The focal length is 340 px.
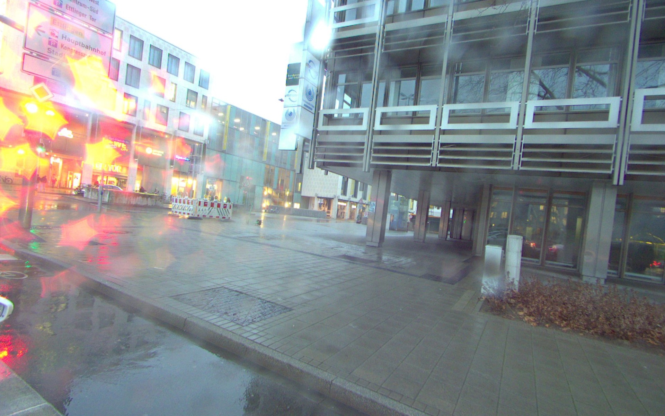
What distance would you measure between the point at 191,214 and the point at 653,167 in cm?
1962

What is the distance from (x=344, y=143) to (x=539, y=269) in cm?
876

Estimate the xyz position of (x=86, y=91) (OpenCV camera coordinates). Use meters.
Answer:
(-7.27, -3.57, 10.05)

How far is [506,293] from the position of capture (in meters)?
6.33

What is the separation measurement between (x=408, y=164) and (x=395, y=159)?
151 centimetres

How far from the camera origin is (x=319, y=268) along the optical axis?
8.12 meters

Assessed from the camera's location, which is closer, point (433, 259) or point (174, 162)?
point (433, 259)

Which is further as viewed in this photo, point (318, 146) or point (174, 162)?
point (174, 162)

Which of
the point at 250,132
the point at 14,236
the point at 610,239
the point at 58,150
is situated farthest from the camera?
the point at 250,132

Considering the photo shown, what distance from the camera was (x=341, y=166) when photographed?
14700 millimetres

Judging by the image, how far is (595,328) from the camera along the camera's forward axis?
5304 mm

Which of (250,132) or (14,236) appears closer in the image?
(14,236)

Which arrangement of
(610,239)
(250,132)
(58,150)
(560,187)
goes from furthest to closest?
1. (250,132)
2. (58,150)
3. (560,187)
4. (610,239)

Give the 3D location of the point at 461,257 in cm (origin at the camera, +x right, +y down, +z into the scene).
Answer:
(509, 153, 1369)

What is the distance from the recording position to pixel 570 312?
18.9 feet

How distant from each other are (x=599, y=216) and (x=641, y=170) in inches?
63.8

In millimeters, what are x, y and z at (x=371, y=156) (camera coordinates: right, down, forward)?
(1393, -2182, 12818)

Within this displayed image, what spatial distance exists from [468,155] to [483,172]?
31.6 inches

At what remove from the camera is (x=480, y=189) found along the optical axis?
49.6 feet

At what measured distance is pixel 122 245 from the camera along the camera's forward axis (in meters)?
8.49

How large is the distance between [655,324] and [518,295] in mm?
1915

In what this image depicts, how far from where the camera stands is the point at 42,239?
814cm

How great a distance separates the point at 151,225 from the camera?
518 inches
